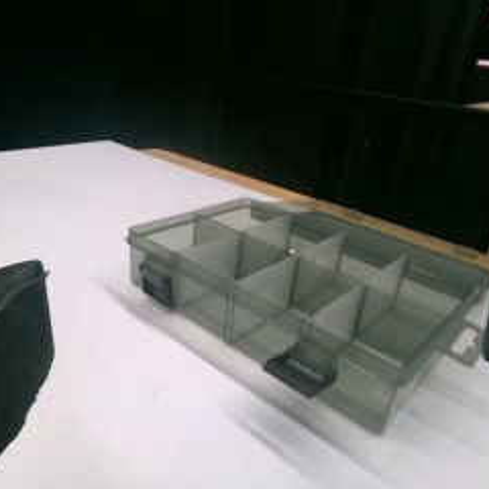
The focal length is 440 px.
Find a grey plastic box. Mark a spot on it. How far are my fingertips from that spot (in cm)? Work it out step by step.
Where the fingertips would meet: at (260, 270), depth ≈ 11.2 cm
Grey plastic box: at (339, 302), depth ≈ 23.9 cm
Forward = object depth − fingertip depth = 23.9 − 11.2 = 12.7 cm
Right of the fingertips ≈ 5.2 cm
Down from the fingertips ≈ 2.5 cm
Straight-line distance = √(forward² + right² + down²) = √(12.7² + 5.2² + 2.5²) = 13.9 cm
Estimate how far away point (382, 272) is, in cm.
27.3
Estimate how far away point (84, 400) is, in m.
0.21
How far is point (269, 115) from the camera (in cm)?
159.8
